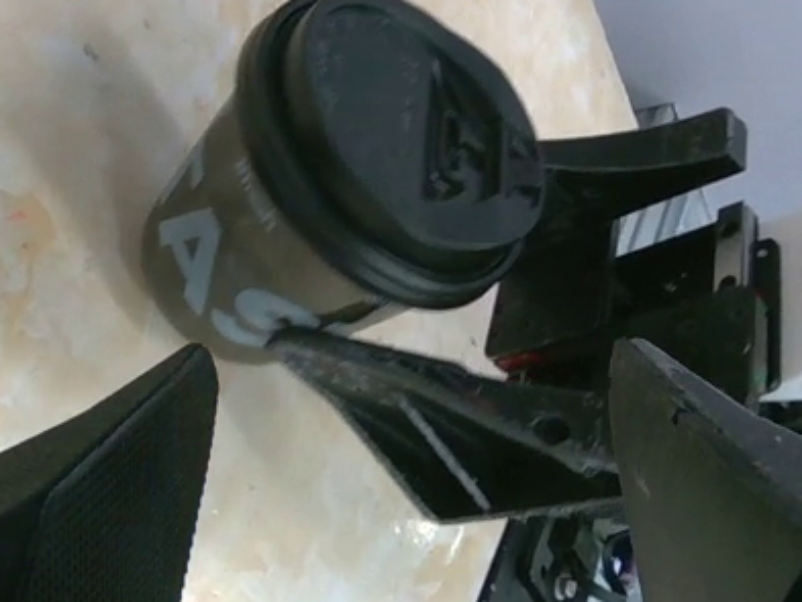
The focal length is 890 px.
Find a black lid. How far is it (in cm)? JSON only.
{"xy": [407, 115], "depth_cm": 21.9}
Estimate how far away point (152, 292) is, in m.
0.28
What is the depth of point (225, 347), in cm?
25.6
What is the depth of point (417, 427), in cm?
24.8
